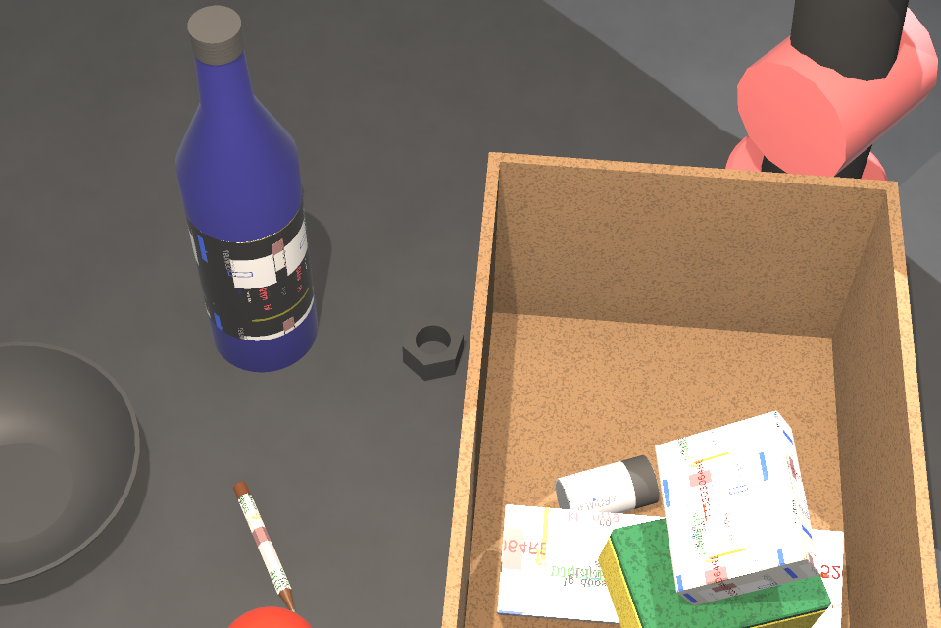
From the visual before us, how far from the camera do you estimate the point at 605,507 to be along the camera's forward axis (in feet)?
3.279

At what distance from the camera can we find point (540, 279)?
1078mm

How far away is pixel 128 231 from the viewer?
1.158 metres

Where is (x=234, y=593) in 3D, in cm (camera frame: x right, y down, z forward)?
(-15.2, 18.0, 99.0)

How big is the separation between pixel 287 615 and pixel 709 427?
324 millimetres

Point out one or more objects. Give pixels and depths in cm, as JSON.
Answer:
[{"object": "box", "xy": [735, 509], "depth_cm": 85.0}, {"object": "nut", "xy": [432, 362], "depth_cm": 107.0}]

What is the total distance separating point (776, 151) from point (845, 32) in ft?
0.375

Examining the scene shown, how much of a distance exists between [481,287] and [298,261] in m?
0.151

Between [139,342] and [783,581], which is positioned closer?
[783,581]

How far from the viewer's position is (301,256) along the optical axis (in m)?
1.015

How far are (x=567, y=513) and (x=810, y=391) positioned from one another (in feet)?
0.803

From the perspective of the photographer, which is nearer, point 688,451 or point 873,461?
point 688,451

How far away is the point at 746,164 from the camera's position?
3.801 ft

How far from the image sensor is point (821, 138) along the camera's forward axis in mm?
1032

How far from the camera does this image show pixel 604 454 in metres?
1.049

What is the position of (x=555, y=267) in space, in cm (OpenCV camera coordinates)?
(5.9, -3.2, 106.6)

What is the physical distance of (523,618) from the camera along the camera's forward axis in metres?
0.980

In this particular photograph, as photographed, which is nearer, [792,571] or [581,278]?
[792,571]
